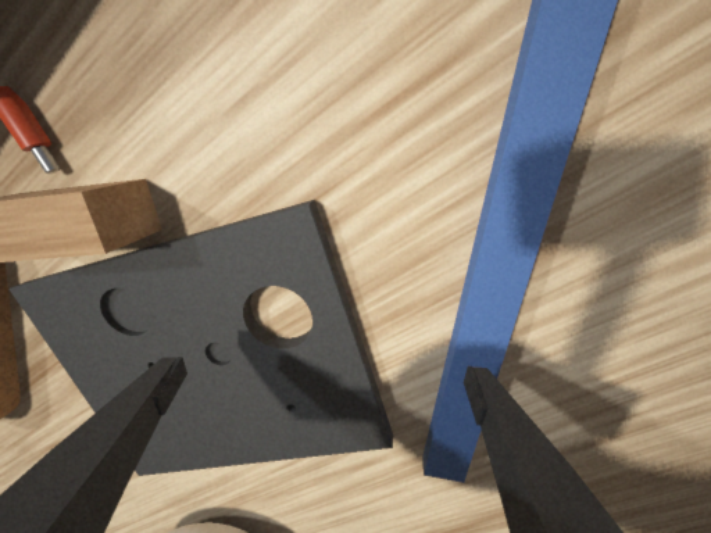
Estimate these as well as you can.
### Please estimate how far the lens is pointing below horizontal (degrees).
67

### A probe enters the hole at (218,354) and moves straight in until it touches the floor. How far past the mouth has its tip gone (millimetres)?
3

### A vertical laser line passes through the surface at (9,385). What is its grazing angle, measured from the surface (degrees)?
0

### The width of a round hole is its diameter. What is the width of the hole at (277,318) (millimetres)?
32

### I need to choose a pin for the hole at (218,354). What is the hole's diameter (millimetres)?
13

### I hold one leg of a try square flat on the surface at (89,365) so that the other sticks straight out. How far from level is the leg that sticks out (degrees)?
90

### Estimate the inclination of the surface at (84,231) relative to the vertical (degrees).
90

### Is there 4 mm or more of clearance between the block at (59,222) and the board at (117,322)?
yes

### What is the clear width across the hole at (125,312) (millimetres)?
26

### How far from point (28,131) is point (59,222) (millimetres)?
47

